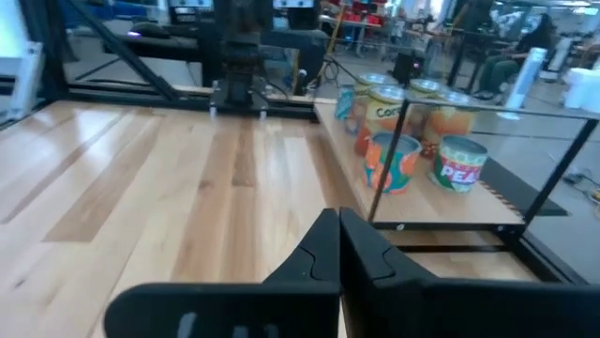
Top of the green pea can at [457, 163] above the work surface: 10.2 cm.
